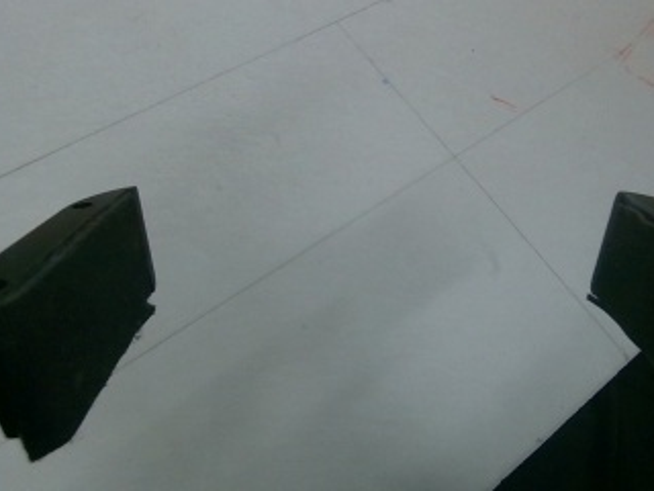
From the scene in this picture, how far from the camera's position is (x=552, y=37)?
0.226 metres

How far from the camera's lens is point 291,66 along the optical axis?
0.685 feet

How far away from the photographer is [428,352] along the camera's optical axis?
0.541ft

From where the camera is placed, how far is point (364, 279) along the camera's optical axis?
17.4cm

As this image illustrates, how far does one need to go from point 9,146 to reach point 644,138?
284 millimetres

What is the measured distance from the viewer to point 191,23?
21.4cm

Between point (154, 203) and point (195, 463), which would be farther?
point (154, 203)

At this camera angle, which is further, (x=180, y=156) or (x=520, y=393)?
(x=180, y=156)

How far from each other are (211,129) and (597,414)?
0.191m

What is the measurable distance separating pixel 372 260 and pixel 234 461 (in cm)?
8.7

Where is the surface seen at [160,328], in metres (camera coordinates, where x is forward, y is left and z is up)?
(0.162, 0.060, -0.030)

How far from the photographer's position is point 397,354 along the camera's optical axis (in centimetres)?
16.4

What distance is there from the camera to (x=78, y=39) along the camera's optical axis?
0.206 meters

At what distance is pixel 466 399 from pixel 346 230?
0.079 m

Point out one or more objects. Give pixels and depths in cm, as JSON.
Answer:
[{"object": "white table", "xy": [321, 154], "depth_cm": 19.3}]

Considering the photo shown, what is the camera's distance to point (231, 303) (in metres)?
0.167

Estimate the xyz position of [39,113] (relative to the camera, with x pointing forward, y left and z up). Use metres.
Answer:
(0.191, 0.121, 0.056)

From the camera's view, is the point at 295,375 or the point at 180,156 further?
the point at 180,156
